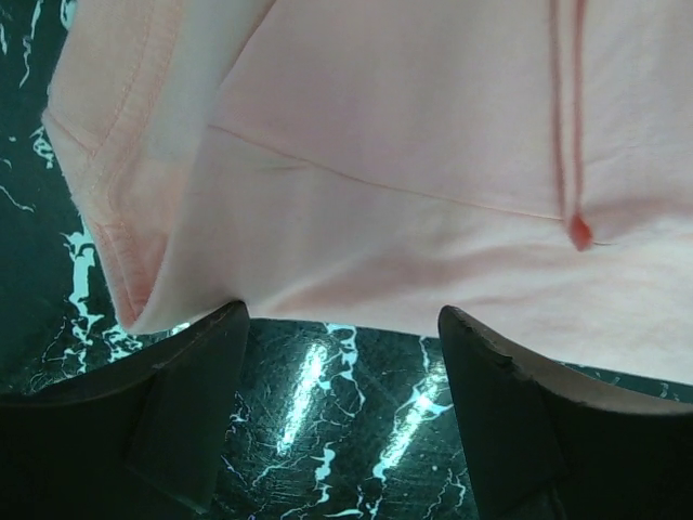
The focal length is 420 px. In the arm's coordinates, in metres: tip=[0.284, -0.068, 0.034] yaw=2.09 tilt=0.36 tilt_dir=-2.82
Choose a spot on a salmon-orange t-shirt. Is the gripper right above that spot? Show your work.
Salmon-orange t-shirt: pixel (412, 163)
Where the gripper would land: (339, 285)
Gap right in the image ~ 0.025 m
Gap up in the image ~ 0.048 m
Image right, in the arm's axes = (cos(yaw), sin(yaw)) = (cos(2.09), sin(2.09)) = (-0.496, 0.868)
Image up, in the arm's axes = (-sin(yaw), cos(yaw)) = (-0.868, -0.496)
Move = gap right * image right + gap up * image up = 0.025 * (-0.496, 0.868) + 0.048 * (-0.868, -0.496) = (-0.054, -0.002) m
Goal = tip + move = (0.284, -0.068) + (-0.054, -0.002) = (0.230, -0.070) m
Distance to move = sqrt((-0.054)**2 + (-0.002)**2) = 0.054 m
Lined up (within 0.02 m)? 0.054 >= 0.02, so no
